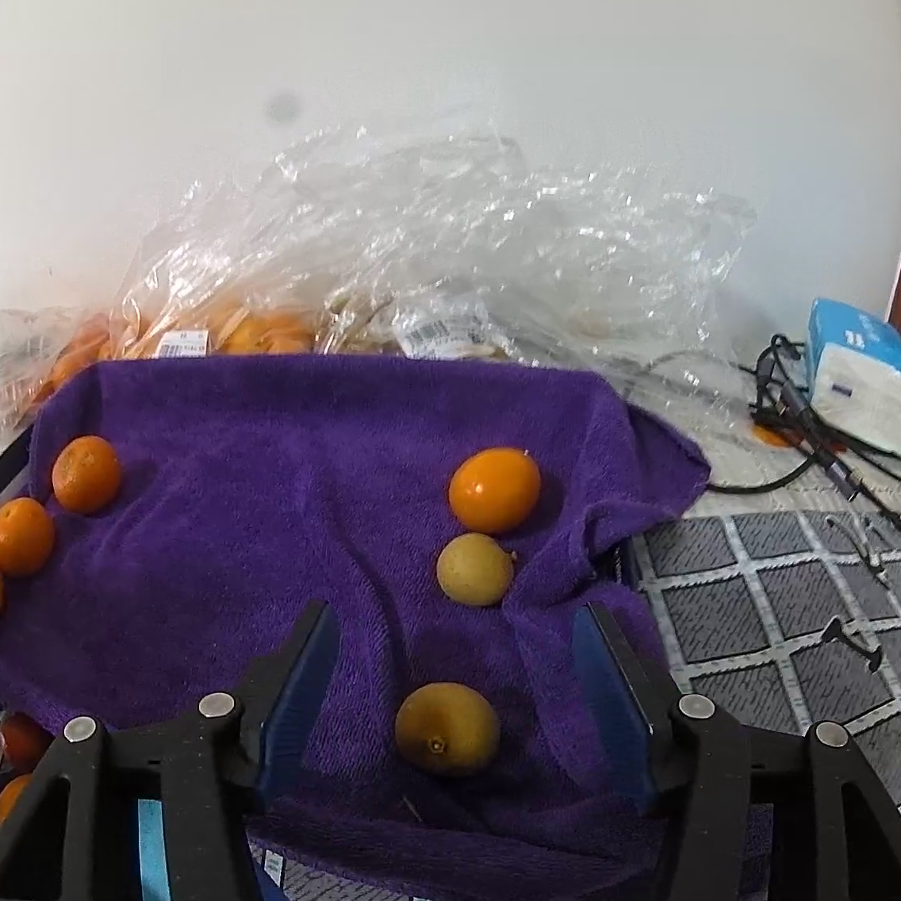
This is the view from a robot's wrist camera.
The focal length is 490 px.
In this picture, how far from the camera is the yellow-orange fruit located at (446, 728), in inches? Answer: Approximately 4.3 inches.
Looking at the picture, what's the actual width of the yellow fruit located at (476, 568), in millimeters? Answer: 25 millimeters or so.
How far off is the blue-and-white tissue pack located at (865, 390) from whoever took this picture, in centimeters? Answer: About 22.5 centimeters.
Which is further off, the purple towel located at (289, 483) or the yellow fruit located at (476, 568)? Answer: the purple towel
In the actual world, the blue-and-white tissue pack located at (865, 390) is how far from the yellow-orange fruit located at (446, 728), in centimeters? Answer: ~31.0 centimeters
